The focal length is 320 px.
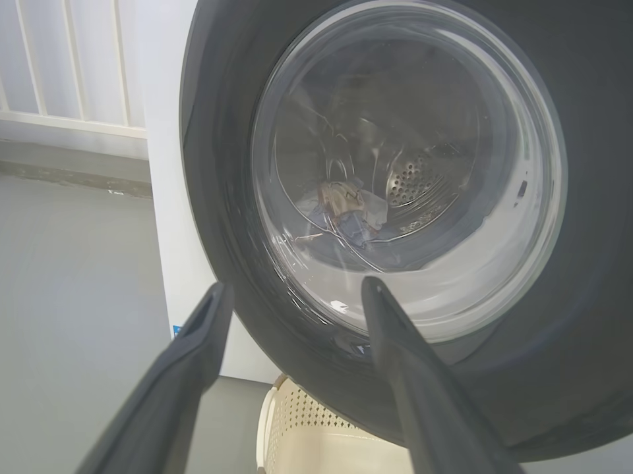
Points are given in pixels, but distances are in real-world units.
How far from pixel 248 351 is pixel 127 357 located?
27.0 cm

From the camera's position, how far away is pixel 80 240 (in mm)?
935

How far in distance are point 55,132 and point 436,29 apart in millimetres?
1409

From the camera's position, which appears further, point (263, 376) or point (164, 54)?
point (263, 376)

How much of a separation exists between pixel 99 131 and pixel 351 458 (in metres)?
1.246

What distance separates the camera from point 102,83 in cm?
100.0

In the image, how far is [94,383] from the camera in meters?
0.572

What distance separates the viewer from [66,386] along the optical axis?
556mm

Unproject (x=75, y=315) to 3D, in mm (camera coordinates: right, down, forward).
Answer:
(-541, 178, 699)

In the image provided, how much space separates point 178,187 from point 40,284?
0.627 meters

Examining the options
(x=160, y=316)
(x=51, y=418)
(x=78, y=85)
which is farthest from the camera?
(x=78, y=85)

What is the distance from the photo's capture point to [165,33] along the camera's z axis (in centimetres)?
33.3

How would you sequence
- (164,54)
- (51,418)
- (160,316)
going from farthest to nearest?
(160,316) → (51,418) → (164,54)

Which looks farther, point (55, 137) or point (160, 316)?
point (55, 137)

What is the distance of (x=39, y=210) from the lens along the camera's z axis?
1040 mm

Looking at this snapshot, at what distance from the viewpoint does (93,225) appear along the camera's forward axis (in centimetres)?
101.1

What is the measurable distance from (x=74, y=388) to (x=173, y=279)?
296mm

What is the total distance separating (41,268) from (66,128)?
0.593m

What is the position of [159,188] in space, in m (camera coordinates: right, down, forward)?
(-0.214, -0.066, 0.433)

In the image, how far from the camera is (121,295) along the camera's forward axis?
2.523 feet

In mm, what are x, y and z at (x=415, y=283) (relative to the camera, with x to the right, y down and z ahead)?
(143, 67, 472)

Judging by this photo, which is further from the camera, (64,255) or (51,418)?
(64,255)

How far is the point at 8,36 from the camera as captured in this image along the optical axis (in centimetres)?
90.9
